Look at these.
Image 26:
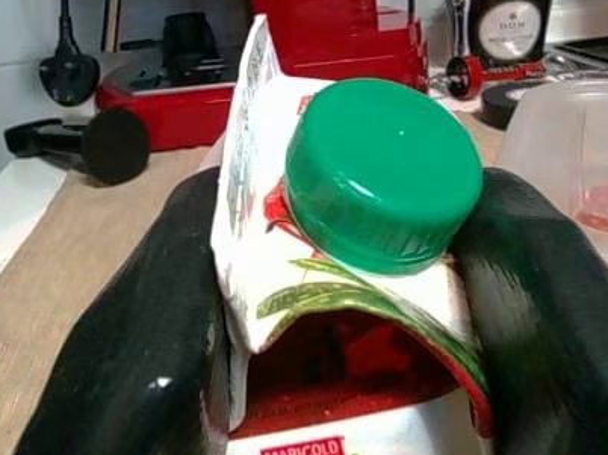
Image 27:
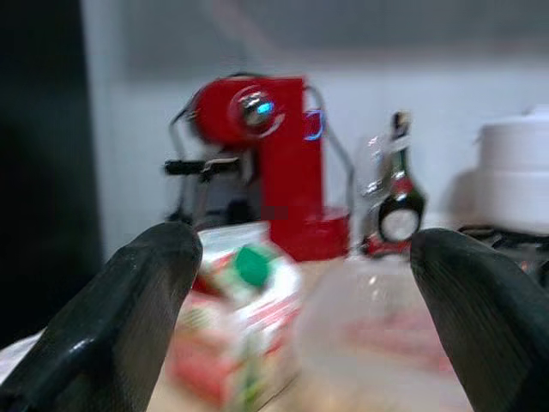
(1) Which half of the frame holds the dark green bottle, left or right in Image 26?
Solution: Right.
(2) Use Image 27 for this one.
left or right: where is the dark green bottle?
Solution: Right.
